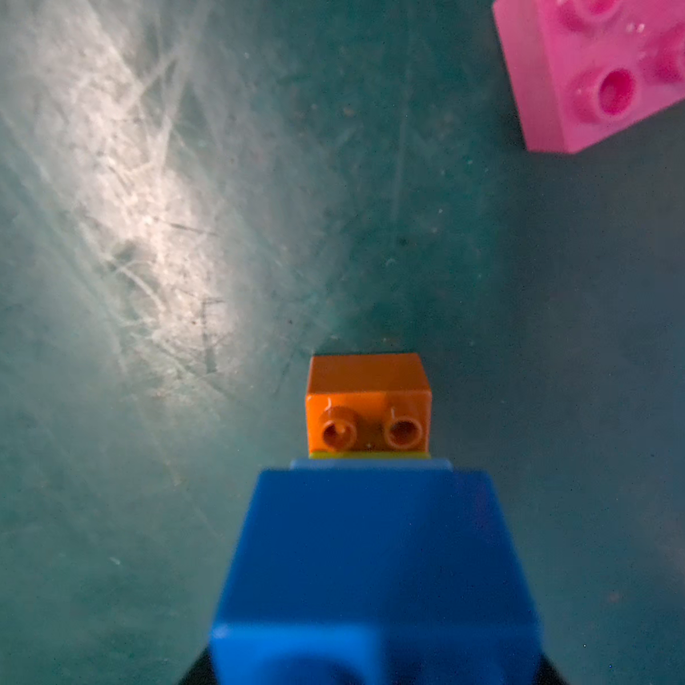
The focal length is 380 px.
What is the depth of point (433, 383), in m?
0.12
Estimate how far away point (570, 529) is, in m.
0.15
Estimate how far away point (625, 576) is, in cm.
16.0
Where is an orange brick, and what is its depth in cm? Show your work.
Pixel: (369, 404)
Edges: (305, 406), (431, 405)
Apparent size = √((431 − 305)² + (406 − 405)²) = 126 px
Real size ≈ 3.0 cm
Depth = focal length × real size / apparent size = 380 × 3.0 / 126 = 9.0 cm
